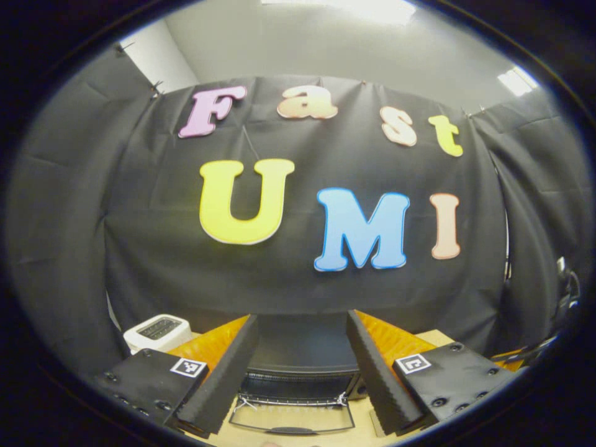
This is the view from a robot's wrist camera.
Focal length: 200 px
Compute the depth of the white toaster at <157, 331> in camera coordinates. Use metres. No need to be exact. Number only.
0.39
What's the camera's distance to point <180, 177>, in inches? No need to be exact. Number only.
26
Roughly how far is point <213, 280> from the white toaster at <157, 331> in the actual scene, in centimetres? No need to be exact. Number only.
30
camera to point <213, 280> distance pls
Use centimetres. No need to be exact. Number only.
64
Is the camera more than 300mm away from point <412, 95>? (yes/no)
Yes.
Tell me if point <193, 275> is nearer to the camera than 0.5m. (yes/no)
No.
